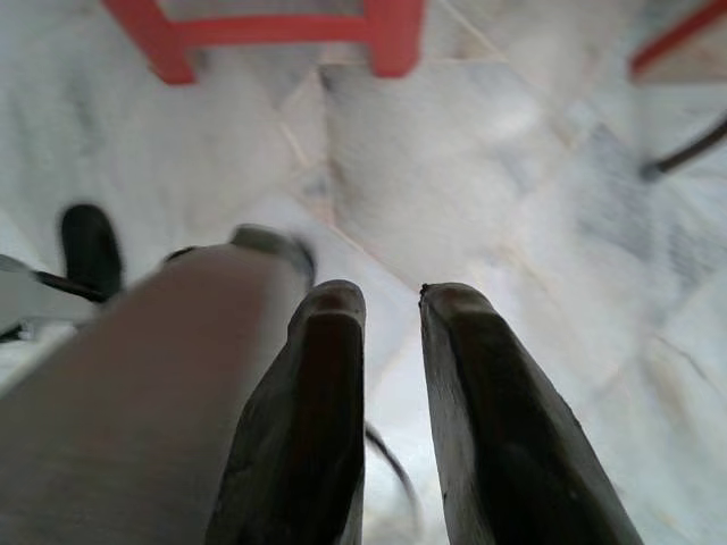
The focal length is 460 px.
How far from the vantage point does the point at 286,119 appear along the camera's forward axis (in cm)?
60.3

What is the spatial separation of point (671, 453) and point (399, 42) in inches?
27.37

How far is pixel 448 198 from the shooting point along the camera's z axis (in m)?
0.625

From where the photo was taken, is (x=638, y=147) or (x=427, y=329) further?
(x=638, y=147)

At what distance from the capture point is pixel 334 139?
1.999 feet

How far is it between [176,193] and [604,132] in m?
0.581

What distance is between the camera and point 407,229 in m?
0.628

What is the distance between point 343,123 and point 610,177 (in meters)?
0.373

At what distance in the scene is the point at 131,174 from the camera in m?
0.598

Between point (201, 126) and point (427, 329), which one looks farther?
point (201, 126)

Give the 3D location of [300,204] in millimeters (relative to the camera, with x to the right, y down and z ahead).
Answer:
(-86, -82, 617)

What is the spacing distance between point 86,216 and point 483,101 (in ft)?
1.766

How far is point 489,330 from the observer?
7.2 cm

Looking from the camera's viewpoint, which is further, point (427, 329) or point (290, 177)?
point (290, 177)

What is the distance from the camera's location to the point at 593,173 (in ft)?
2.067

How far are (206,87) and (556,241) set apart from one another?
511mm

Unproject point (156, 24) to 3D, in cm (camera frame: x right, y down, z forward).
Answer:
(-21.0, -24.4, 46.3)

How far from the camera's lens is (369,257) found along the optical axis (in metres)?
0.630

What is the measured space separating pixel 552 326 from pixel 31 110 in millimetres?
749

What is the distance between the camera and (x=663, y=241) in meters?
0.646

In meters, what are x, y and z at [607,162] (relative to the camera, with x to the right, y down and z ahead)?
(0.333, -0.142, 0.629)
